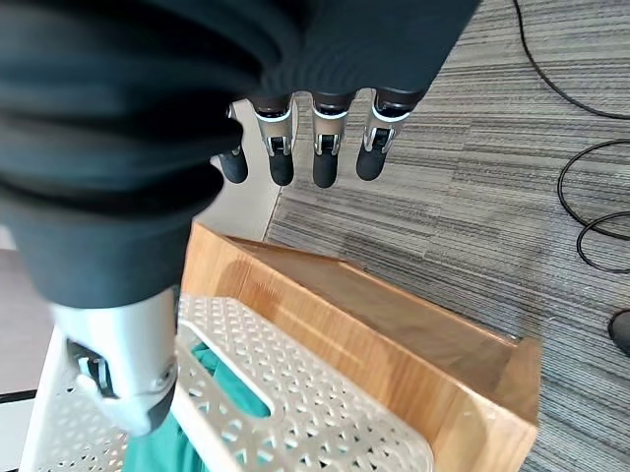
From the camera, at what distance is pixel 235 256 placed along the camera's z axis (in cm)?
35.5

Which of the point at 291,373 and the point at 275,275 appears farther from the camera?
the point at 275,275

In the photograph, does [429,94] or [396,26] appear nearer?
[396,26]

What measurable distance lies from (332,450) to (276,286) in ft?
0.563

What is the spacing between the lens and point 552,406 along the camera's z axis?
482mm

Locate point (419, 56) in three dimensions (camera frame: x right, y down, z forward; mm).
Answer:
(27, -44, 71)

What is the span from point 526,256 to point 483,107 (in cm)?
29.3

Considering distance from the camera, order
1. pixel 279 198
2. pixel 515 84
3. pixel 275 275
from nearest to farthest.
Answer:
pixel 275 275
pixel 515 84
pixel 279 198

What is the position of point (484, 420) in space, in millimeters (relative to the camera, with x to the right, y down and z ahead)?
(107, 98, 179)

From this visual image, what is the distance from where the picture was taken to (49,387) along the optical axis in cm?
21.0

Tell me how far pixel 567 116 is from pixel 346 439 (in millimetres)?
636

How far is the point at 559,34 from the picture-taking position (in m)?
0.528

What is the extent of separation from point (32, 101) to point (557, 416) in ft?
2.220

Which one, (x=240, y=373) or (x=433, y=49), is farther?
(x=240, y=373)

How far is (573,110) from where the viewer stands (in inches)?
20.04

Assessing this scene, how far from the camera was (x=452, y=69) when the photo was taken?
0.642 meters

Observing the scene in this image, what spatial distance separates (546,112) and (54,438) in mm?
773

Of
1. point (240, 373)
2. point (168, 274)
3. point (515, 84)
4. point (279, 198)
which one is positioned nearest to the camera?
point (168, 274)

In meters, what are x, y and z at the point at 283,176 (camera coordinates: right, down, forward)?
(-0.009, -0.040, 0.169)

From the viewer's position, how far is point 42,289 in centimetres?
5.5

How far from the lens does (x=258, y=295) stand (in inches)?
12.70

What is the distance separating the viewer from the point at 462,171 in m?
0.611

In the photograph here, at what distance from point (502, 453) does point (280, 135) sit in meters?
0.208
